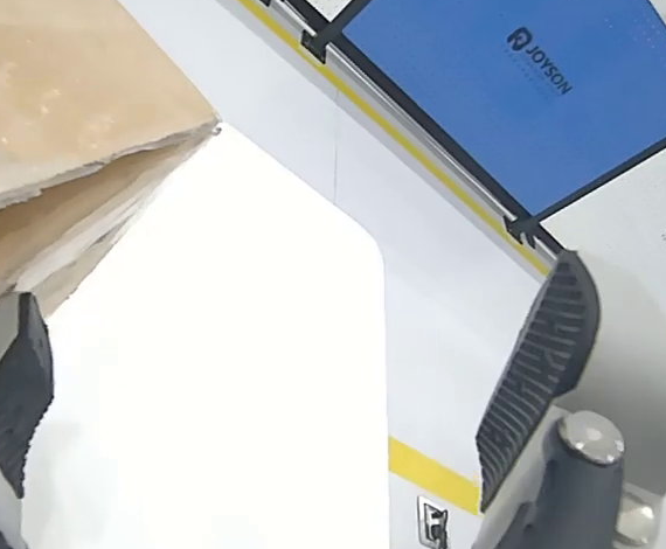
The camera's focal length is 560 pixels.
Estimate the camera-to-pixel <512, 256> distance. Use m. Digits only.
2.8

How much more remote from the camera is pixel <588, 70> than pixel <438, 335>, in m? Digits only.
0.6

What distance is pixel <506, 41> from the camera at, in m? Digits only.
2.4

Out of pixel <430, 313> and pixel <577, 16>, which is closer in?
pixel <430, 313>

